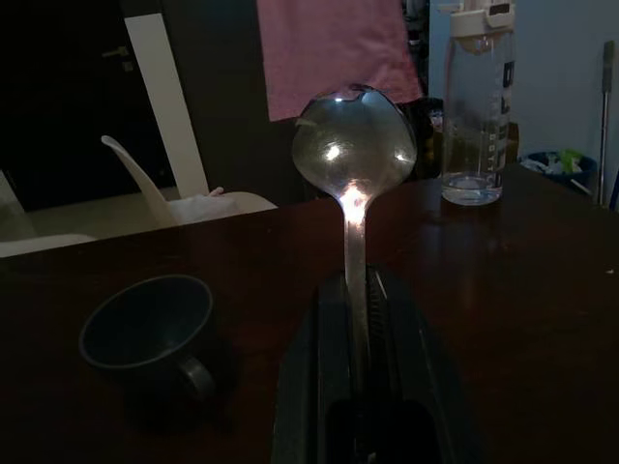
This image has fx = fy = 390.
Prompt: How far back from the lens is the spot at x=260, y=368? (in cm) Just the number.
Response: 29.5

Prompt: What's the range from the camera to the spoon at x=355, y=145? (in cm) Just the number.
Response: 11.9

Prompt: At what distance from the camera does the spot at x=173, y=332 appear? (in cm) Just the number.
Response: 32.3

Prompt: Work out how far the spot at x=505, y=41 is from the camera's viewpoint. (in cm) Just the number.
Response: 39.9

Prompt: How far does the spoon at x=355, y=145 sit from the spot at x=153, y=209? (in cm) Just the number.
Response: 96.4

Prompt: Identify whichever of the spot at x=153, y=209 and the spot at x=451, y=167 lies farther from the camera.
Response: spot at x=153, y=209

